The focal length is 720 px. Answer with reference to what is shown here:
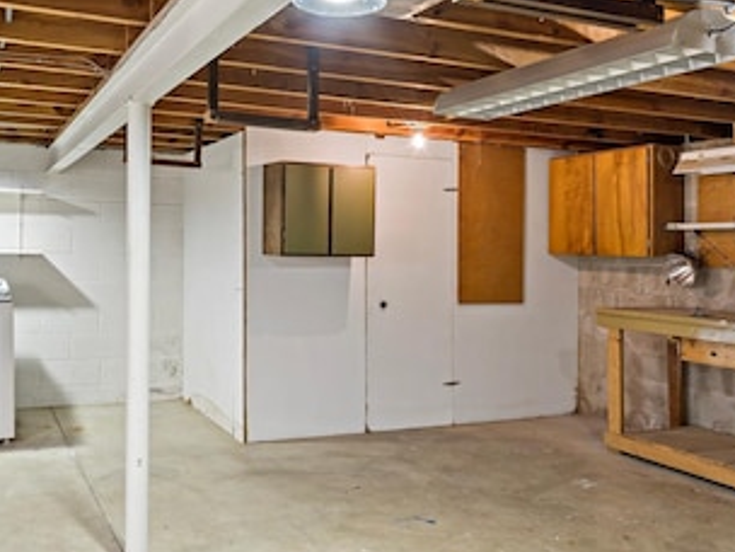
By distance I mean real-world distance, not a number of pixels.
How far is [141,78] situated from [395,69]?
56.8 inches

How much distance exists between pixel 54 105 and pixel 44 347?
2294mm

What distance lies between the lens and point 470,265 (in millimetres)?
5685

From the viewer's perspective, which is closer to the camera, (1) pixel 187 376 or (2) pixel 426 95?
(2) pixel 426 95

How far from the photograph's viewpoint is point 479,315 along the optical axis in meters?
5.74

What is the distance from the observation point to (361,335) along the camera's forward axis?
5188 millimetres

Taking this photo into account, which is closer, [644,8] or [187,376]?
[644,8]

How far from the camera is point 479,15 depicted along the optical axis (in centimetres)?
281

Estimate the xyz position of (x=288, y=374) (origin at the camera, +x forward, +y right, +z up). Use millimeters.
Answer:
(4917, -560, -662)

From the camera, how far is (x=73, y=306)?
554 cm

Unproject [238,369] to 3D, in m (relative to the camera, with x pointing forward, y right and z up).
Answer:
(4.84, -0.90, -0.63)

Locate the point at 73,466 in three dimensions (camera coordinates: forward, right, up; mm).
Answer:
(4094, -1755, -1134)

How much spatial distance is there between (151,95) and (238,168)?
2.14 meters

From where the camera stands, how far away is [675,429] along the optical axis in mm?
5390

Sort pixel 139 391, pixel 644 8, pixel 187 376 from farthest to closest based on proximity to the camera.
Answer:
pixel 187 376 → pixel 139 391 → pixel 644 8

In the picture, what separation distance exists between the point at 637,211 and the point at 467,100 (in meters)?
2.45

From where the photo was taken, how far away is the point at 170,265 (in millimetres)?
5945

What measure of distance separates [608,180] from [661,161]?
370mm

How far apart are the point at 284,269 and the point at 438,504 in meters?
1.82

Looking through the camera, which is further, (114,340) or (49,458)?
(114,340)

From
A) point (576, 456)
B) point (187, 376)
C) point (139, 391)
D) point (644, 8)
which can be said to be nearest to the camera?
point (644, 8)

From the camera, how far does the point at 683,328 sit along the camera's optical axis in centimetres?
455

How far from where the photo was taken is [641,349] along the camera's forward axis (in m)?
5.85
